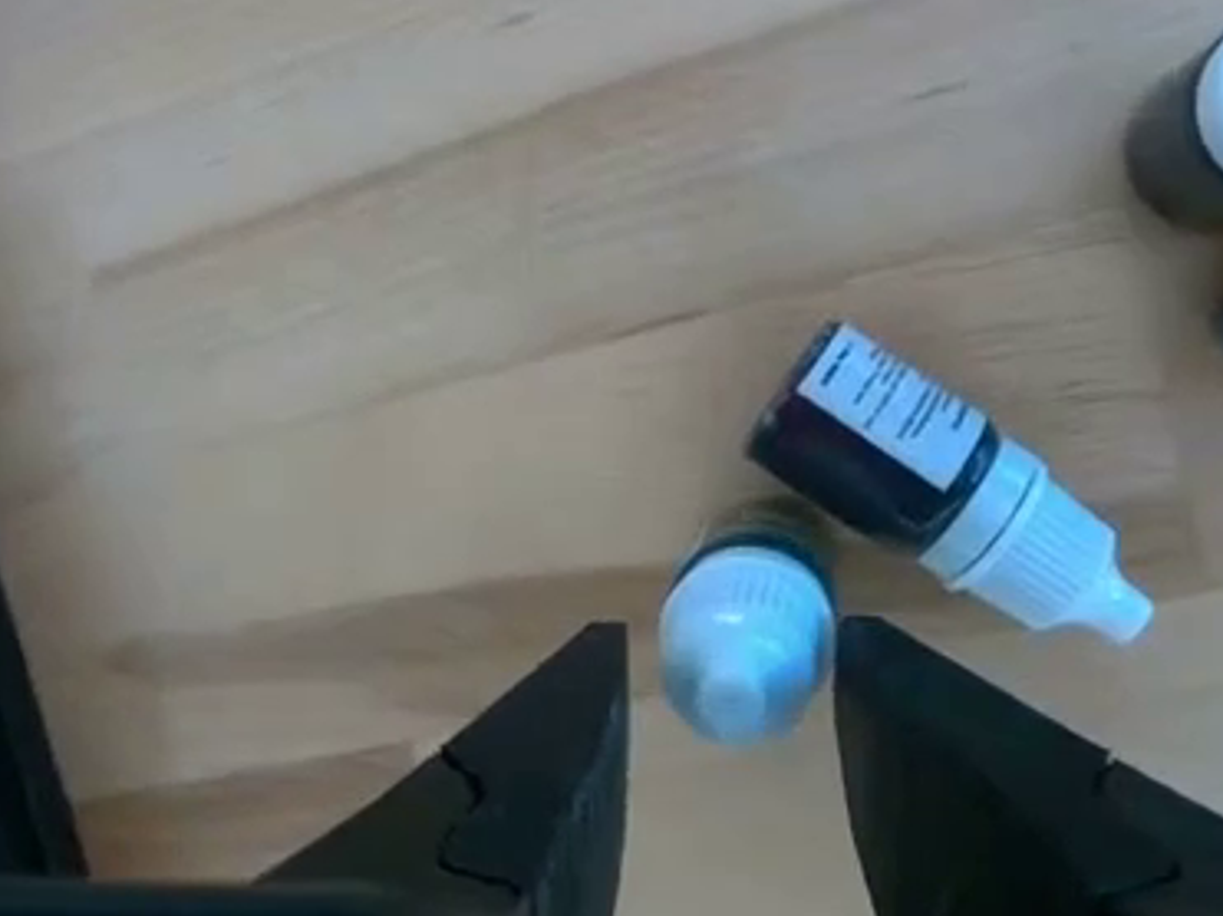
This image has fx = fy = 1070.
Q: If the image were mirrored left to right before planning, on which side, left or right, would the small dropper bottle at pixel (x=881, y=449) appear?
A: left
Q: If an object at the centre and the round white cap at pixel (x=1049, y=581) were listed from left to right, would the round white cap at pixel (x=1049, y=581) be listed after or before the centre object?
A: after
